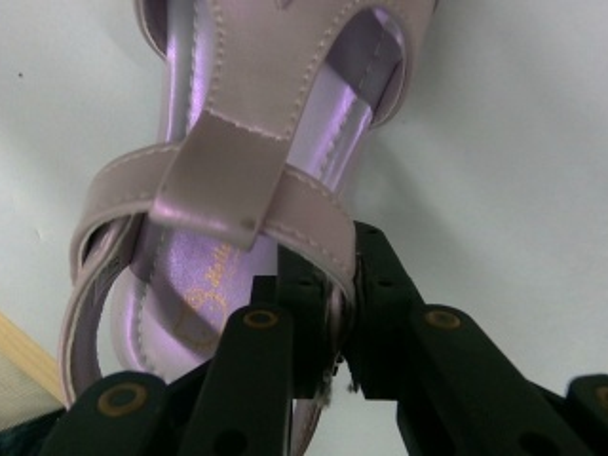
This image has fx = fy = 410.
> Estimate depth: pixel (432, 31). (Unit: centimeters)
Approx. 11.7 cm.
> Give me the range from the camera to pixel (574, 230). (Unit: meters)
Approx. 0.138 m.
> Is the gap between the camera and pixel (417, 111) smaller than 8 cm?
No.
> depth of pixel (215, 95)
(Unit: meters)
Approx. 0.076 m.
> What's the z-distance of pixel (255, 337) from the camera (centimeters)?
Approx. 6.6 cm.
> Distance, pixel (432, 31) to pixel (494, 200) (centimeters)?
Approx. 5.6 cm.
